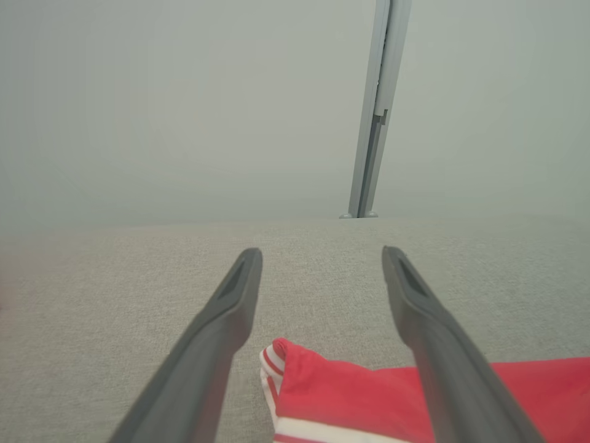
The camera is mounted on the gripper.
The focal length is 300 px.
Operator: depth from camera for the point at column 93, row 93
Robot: 0.585 m.
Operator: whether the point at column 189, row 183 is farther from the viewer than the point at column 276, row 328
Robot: yes
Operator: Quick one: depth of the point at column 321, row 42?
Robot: 0.606 m from the camera.
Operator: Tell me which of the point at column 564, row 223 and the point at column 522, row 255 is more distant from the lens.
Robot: I'd go with the point at column 564, row 223.
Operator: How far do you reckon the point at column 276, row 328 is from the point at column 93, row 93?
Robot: I'd say 0.582 m.
